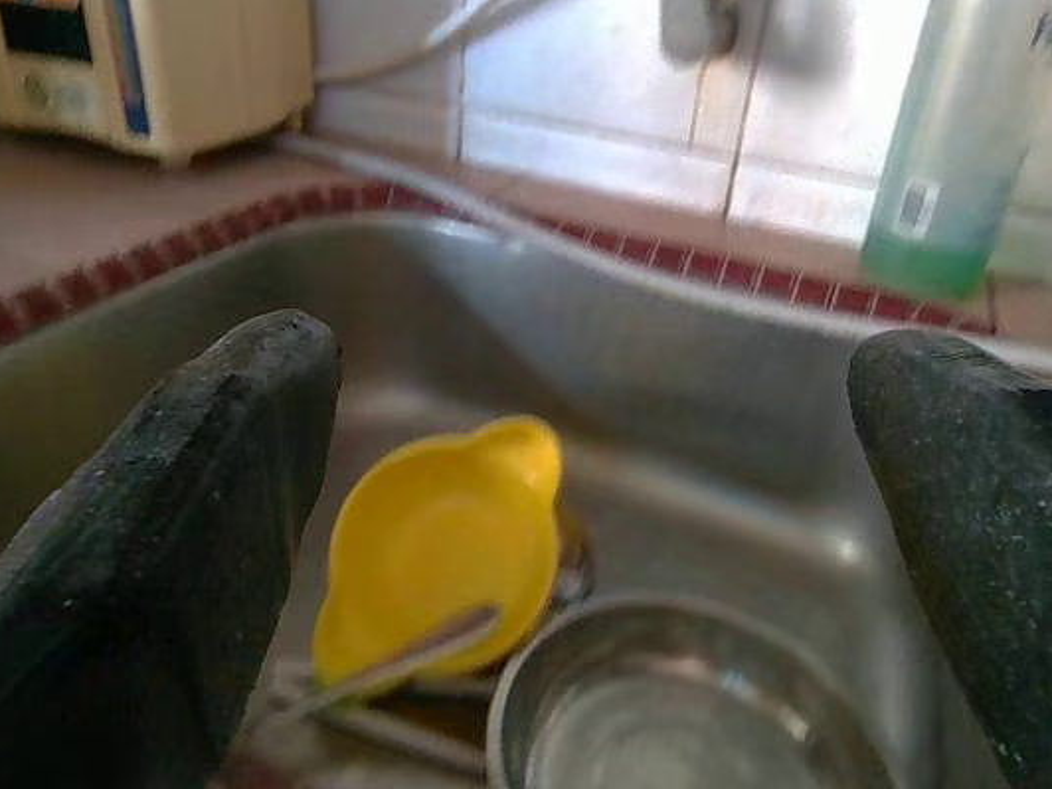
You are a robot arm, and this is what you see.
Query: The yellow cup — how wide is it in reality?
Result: 10.7 centimeters.
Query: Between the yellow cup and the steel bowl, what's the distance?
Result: 13.7 centimeters.
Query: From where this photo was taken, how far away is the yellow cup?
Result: 38.0 centimeters.
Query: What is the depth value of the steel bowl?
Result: 33.8 centimeters.
